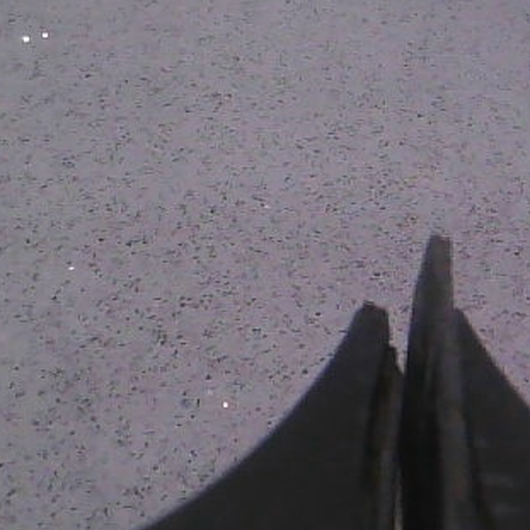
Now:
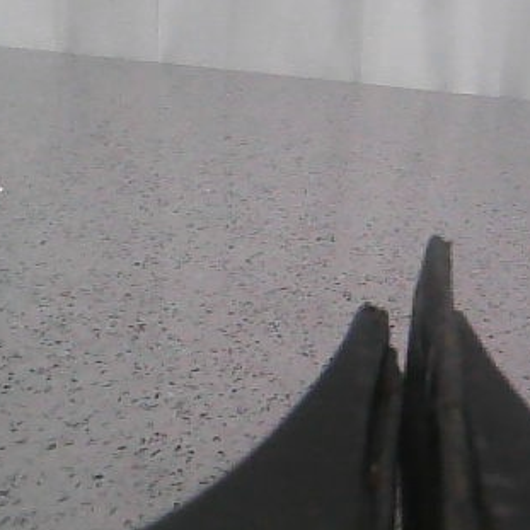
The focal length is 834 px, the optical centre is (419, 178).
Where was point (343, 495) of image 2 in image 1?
on the gripper
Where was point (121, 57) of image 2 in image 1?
out of view
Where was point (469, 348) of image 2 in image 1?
on the gripper
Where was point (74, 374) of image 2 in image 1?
out of view
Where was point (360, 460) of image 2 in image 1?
on the gripper
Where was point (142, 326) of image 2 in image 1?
out of view
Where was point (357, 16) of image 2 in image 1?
out of view
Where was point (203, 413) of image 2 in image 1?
out of view
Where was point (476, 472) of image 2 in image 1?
on the gripper
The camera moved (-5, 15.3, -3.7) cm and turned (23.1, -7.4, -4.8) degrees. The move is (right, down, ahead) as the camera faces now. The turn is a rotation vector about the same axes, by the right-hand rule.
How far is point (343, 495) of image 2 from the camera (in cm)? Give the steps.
In image 1: it moves with the camera, so can't triangulate
Estimated depth ≈ 7.0 cm
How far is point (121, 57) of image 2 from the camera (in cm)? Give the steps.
In image 1: out of view, so can't triangulate
Estimated depth ≈ 76.3 cm
